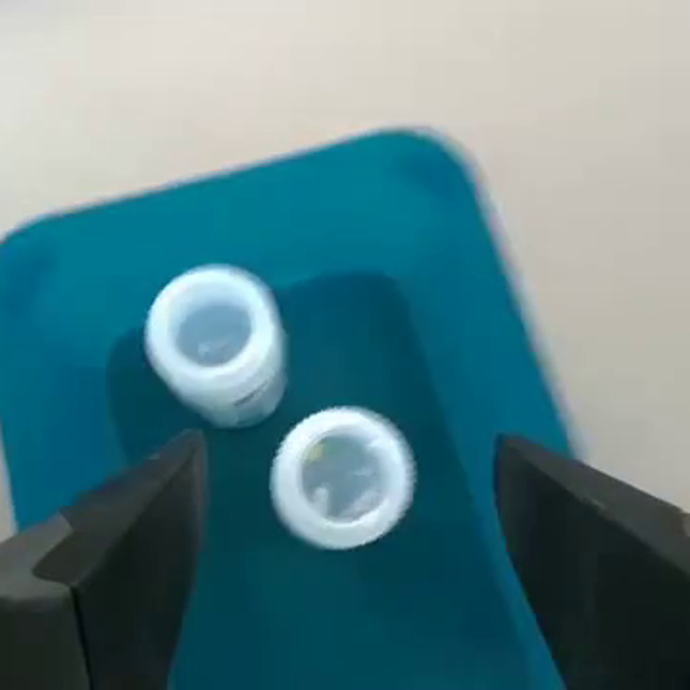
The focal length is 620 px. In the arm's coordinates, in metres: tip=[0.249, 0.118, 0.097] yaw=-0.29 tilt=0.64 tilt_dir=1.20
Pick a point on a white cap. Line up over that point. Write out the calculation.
White cap: pixel (331, 525)
Where the gripper would land: (329, 477)
Offset right in the picture ≈ 0.000 m
Offset up in the picture ≈ -0.011 m
Picture right, in the arm's axes = (cos(yaw), sin(yaw)) = (cos(-0.29), sin(-0.29)) = (0.958, -0.286)
Picture up, in the arm's axes = (-sin(yaw), cos(yaw)) = (0.286, 0.958)
Move = offset right · picture right + offset up · picture up = 0.000 · (0.958, -0.286) + (-0.011) · (0.286, 0.958) = (-0.003, -0.011) m
Goal = tip + move = (0.249, 0.118) + (-0.003, -0.011) = (0.246, 0.107) m
Distance to move = √((-0.003)² + (-0.011)²) = 0.011 m
Lined up before the move (within 0.02 m)? 0.011 < 0.02, so yes
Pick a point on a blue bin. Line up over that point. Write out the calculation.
Blue bin: pixel (352, 221)
Where the gripper would land: (329, 477)
Offset right in the picture ≈ 0.011 m
Offset up in the picture ≈ 0.079 m
Picture right, in the arm's axes = (cos(yaw), sin(yaw)) = (cos(-0.29), sin(-0.29)) = (0.958, -0.286)
Picture up, in the arm's axes = (-sin(yaw), cos(yaw)) = (0.286, 0.958)
Move = offset right · picture right + offset up · picture up = 0.011 · (0.958, -0.286) + 0.079 · (0.286, 0.958) = (0.033, 0.073) m
Goal = tip + move = (0.249, 0.118) + (0.033, 0.073) = (0.282, 0.191) m
Distance to move = √(0.033² + 0.073²) = 0.080 m
Lined up before the move (within 0.02 m)? 0.080 ≥ 0.02, so no
